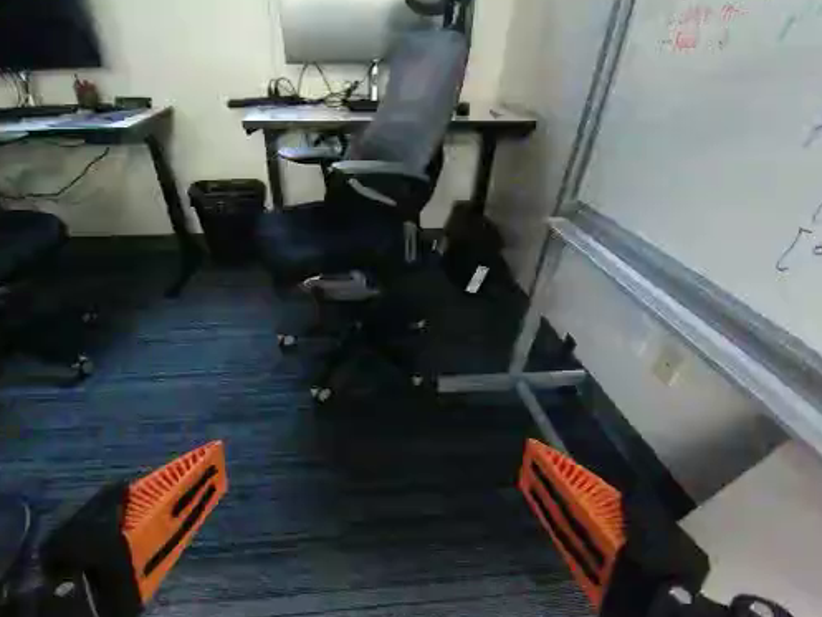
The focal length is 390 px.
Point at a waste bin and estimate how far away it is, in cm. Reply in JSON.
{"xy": [227, 205], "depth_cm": 203.9}
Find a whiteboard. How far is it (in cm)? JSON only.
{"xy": [735, 156], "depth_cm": 57.0}
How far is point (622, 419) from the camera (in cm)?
125.0
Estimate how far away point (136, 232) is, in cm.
233.1
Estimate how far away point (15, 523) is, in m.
0.98
